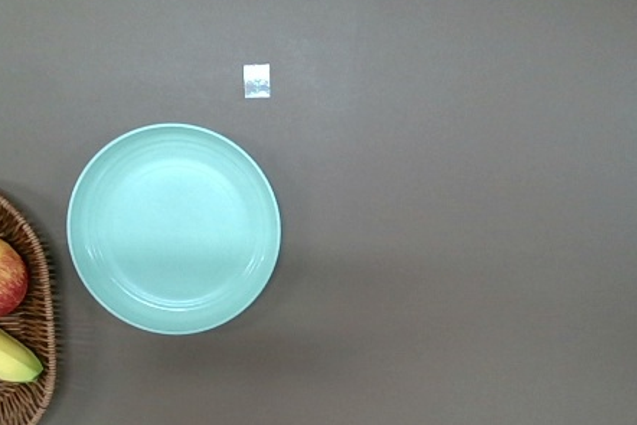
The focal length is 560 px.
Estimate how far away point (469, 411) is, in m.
0.59
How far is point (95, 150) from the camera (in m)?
0.53
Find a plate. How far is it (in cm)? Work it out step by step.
Location: (173, 228)
Edge pixels: (67, 229), (281, 229)
Size in the image = 281 − 67 = 214 px
True size ≈ 19.9 cm
Distance from the camera = focal length × true size / size in the image = 560 × 19.9 / 214 = 52.1 cm
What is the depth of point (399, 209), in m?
0.55
